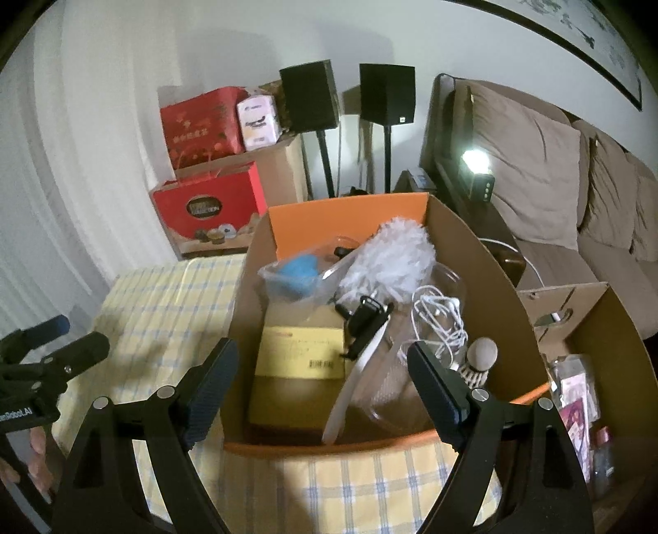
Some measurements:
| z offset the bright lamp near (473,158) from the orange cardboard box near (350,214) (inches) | 6 |
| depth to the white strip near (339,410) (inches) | 6 |
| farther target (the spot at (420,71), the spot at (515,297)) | spot at (420,71) |
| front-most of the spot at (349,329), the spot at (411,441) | spot at (411,441) |
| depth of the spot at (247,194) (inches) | 24 |
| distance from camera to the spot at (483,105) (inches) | 22 |
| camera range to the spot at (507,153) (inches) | 23 |
